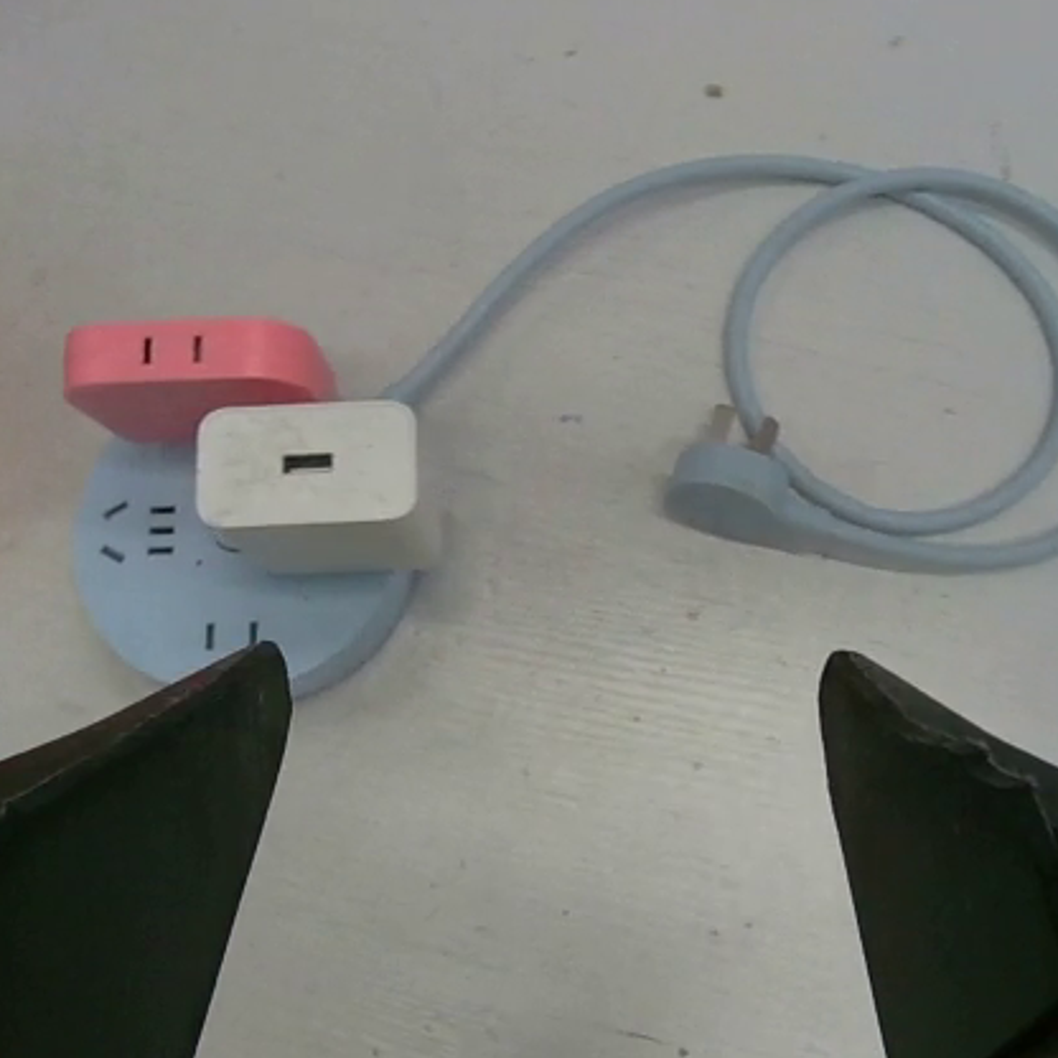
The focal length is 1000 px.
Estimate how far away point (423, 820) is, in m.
0.307
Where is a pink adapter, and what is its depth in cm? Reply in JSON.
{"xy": [148, 377], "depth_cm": 24.9}
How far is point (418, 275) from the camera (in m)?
0.351
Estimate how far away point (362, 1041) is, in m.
0.292
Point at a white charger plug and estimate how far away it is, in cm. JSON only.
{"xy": [306, 487], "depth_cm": 24.5}
